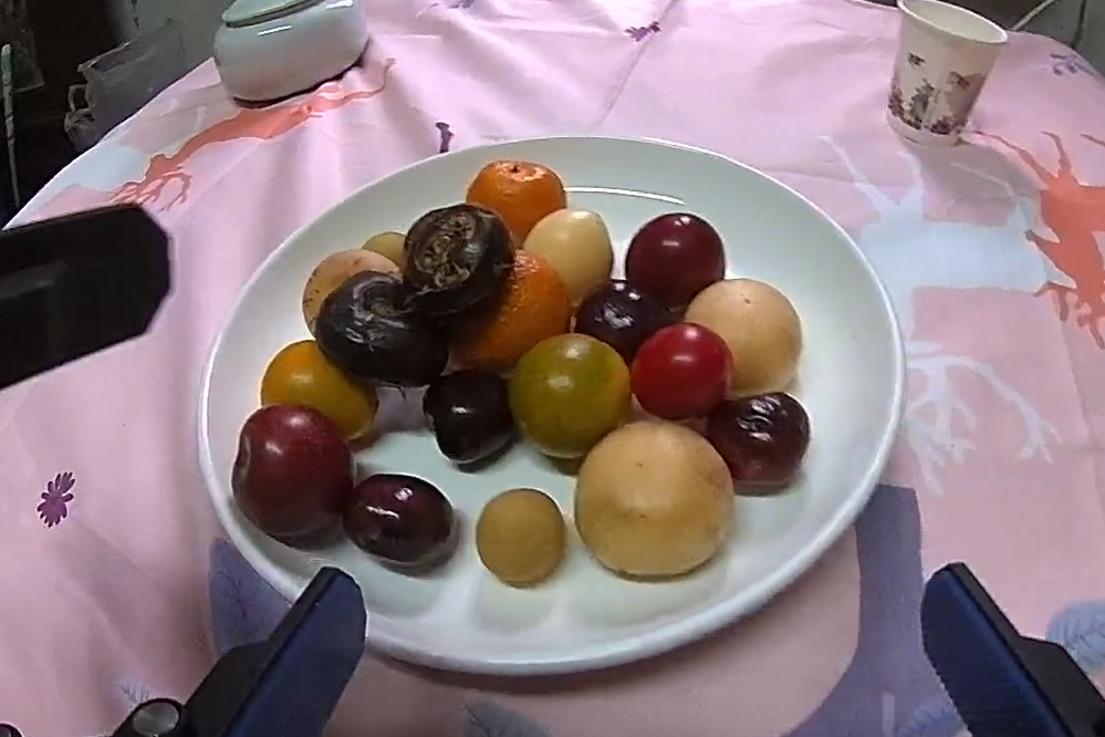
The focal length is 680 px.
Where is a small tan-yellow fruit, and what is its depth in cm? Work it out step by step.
Position in the image: (653, 489)
Edge pixels: (575, 499), (732, 499)
Apparent span = 732 - 575 = 157 px
Actual span ≈ 4.4 cm
Depth = focal length · actual span / apparent span = 680 · 4.4 / 157 = 19.1 cm
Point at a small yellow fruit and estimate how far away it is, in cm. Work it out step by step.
Position in the image: (523, 535)
Edge pixels: (520, 489), (520, 585)
Apparent span = 585 - 489 = 96 px
Actual span ≈ 2.8 cm
Depth = focal length · actual span / apparent span = 680 · 2.8 / 96 = 19.8 cm
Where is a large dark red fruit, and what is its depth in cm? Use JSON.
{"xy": [290, 469], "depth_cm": 17.3}
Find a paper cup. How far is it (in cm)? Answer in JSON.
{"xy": [947, 50], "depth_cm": 33.7}
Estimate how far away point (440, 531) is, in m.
0.186
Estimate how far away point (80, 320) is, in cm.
6.3
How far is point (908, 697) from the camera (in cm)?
17.0
